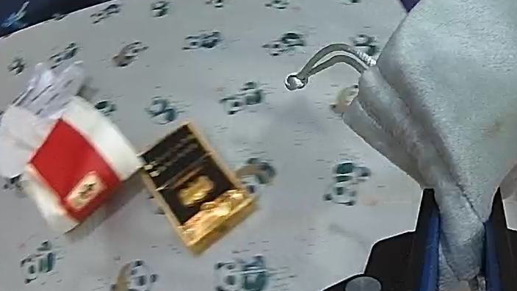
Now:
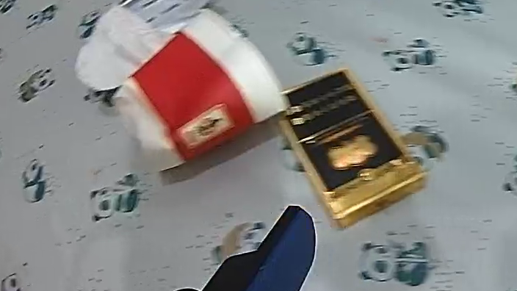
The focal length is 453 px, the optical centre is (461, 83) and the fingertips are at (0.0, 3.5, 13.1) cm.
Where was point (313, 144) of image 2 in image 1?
[167, 190]
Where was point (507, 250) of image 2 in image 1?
[331, 251]
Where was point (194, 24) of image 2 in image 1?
[67, 110]
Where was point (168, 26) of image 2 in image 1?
[53, 113]
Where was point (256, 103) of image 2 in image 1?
[118, 165]
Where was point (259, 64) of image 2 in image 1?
[116, 134]
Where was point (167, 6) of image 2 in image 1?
[49, 97]
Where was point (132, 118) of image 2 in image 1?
[35, 196]
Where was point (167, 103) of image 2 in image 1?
[57, 178]
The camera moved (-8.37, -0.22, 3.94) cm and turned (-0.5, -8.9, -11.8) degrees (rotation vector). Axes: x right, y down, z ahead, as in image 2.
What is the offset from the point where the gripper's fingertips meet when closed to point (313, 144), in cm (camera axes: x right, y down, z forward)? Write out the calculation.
Match in image 1: (167, 190)
Lens distortion: too large to triangulate
Depth ≈ 24.0 cm
Right of the camera ≈ -8.1 cm
Down from the camera ≈ 3.4 cm
From the fingertips = (right, down, depth) − fingertips = (-8.1, 3.4, 24.0) − (0.0, 3.5, 13.1) = (-8.1, -0.1, 10.9) cm
Would the fingertips close on that exact spot? no
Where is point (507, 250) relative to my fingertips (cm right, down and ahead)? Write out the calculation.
Match in image 1: (331, 251)
Lens distortion: too large to triangulate
Depth ≈ 23.1 cm
Right of the camera ≈ 2.5 cm
Down from the camera ≈ 9.0 cm
From the fingertips = (right, down, depth) − fingertips = (2.5, 9.0, 23.1) − (0.0, 3.5, 13.1) = (2.5, 5.5, 10.0) cm
Would the fingertips close on that exact spot? no
